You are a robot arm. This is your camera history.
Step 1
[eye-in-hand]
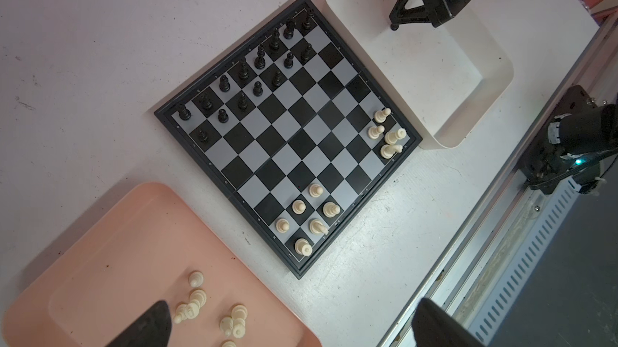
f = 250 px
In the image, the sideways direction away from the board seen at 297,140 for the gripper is left.
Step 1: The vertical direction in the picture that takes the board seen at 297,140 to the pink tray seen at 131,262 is down.
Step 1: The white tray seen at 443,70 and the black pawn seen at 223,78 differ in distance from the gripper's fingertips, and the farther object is the white tray.
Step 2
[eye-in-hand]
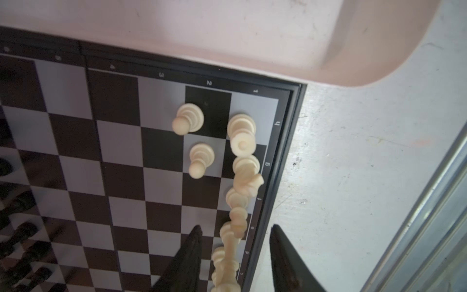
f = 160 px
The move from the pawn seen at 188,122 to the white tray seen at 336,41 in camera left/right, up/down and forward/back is 8.7cm right, 4.9cm up and 2.0cm forward.
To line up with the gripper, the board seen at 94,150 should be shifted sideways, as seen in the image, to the right.
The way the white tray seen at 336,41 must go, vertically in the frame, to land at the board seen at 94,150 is down.
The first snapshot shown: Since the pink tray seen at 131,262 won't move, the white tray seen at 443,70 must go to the left in the image to meet it.
